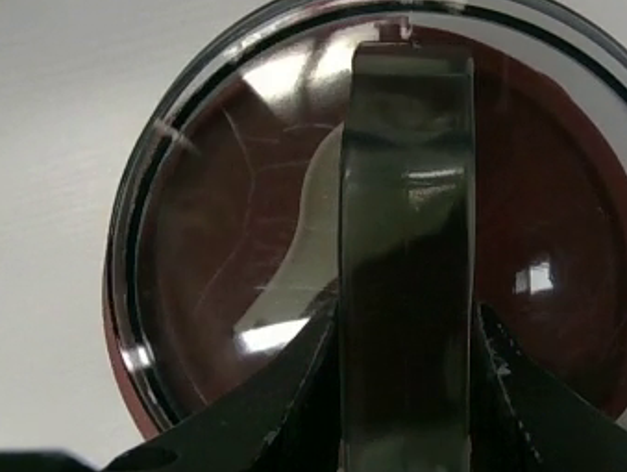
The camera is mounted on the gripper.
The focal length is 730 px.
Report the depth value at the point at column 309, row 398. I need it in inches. Around 3.8 in
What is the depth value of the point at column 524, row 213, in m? Around 0.161 m
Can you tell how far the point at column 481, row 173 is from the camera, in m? Around 0.159 m
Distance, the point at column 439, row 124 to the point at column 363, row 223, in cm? Around 2.3 cm
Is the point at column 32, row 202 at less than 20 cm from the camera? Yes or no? No
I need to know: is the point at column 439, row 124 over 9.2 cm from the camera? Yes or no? Yes
